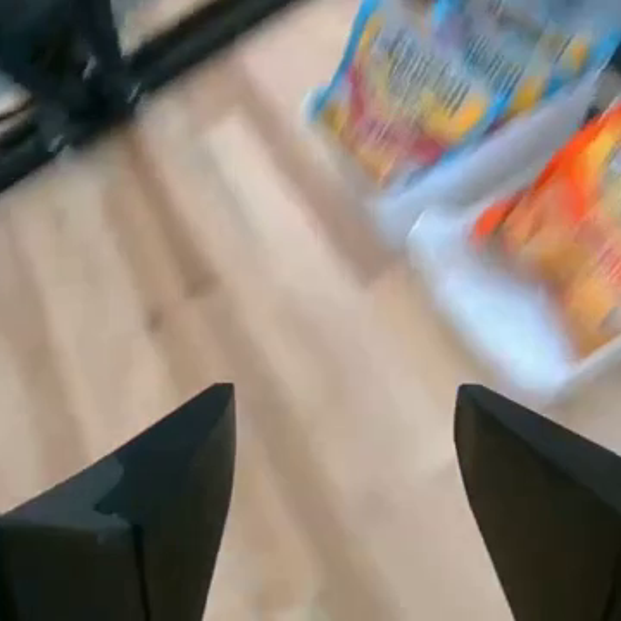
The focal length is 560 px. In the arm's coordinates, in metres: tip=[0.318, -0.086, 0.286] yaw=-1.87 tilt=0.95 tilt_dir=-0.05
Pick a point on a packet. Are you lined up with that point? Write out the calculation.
Packet: pixel (406, 106)
Going straight down, the gripper lands at: (465, 577)
Error right in the image ≈ 0.012 m (as if seen from straight overhead; perspective puts the point's pixel left of the landing spot)
Error up in the image ≈ 0.290 m
Image right, in the arm's axes = (cos(yaw), sin(yaw)) = (cos(-1.87), sin(-1.87)) = (-0.295, -0.956)
Image up, in the arm's axes = (-sin(yaw), cos(yaw)) = (0.956, -0.295)
Move = error right · image right + error up · image up = 0.012 · (-0.295, -0.956) + 0.290 · (0.956, -0.295) = (0.274, -0.097) m
Target = tip + move = (0.318, -0.086) + (0.274, -0.097) = (0.592, -0.183) m
Distance to move = √(0.274² + (-0.097)²) = 0.291 m
Lined up (within 0.02 m)? 0.291 ≥ 0.02, so no
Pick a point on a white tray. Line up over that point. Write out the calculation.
White tray: pixel (494, 304)
Going straight down, the gripper lands at: (465, 577)
Error right in the image ≈ 0.049 m
Error up in the image ≈ 0.181 m
Image right, in the arm's axes = (cos(yaw), sin(yaw)) = (cos(-1.87), sin(-1.87)) = (-0.295, -0.956)
Image up, in the arm's axes = (-sin(yaw), cos(yaw)) = (0.956, -0.295)
Move = error right · image right + error up · image up = 0.049 · (-0.295, -0.956) + 0.181 · (0.956, -0.295) = (0.159, -0.100) m
Target = tip + move = (0.318, -0.086) + (0.159, -0.100) = (0.477, -0.186) m
Distance to move = √(0.159² + (-0.100)²) = 0.188 m
Lined up already (within 0.02 m)? 0.188 ≥ 0.02, so no
